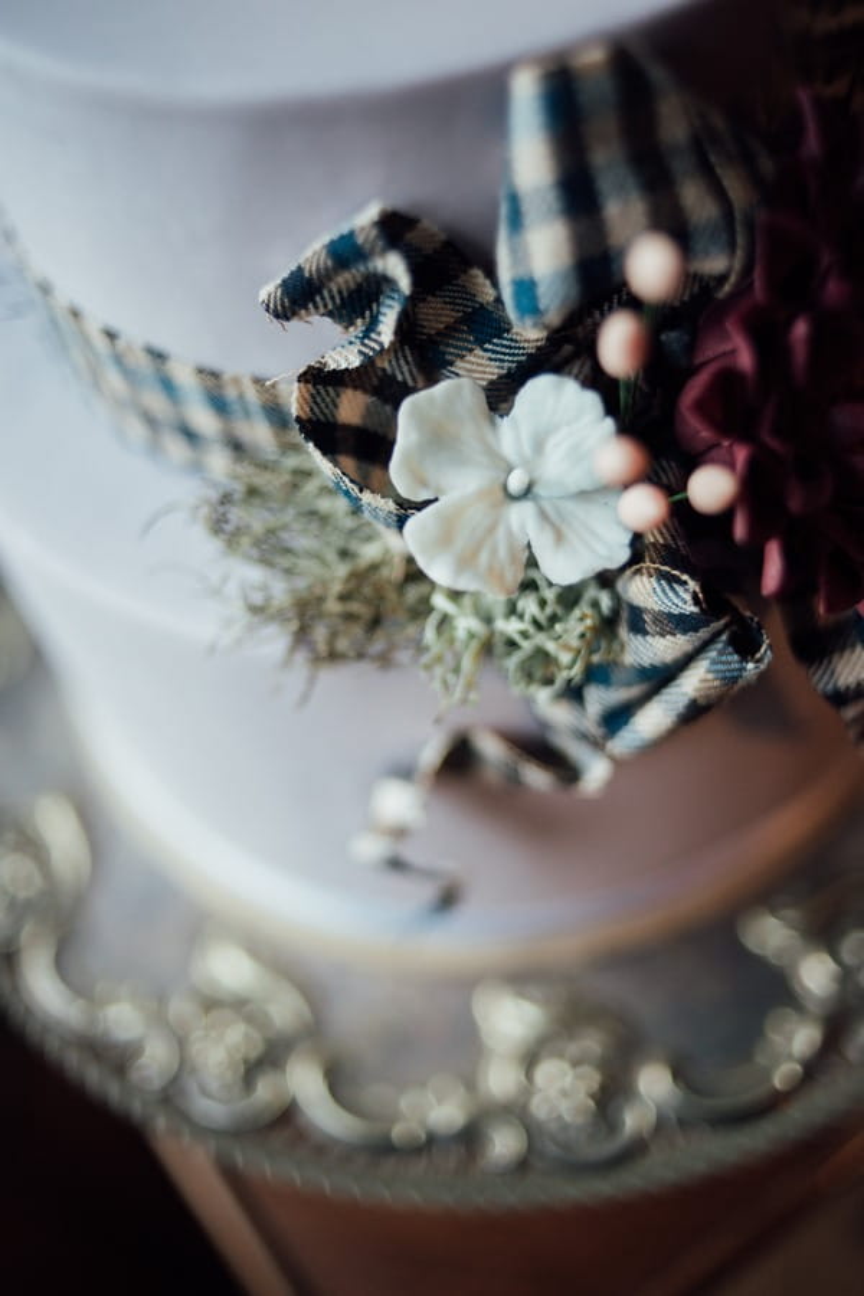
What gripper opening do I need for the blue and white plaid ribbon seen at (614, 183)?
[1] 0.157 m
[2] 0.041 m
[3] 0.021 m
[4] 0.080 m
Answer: 2
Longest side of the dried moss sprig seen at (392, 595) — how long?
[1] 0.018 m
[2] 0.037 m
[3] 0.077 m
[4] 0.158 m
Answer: 3
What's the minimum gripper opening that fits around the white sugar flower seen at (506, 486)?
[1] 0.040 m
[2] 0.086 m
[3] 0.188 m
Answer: 1
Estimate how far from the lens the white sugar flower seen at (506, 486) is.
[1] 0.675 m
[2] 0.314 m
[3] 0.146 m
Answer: 2
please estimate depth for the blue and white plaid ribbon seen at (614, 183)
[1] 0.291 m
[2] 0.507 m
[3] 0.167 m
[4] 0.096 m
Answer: 1
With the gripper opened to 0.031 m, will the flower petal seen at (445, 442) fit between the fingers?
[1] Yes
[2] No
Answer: 1
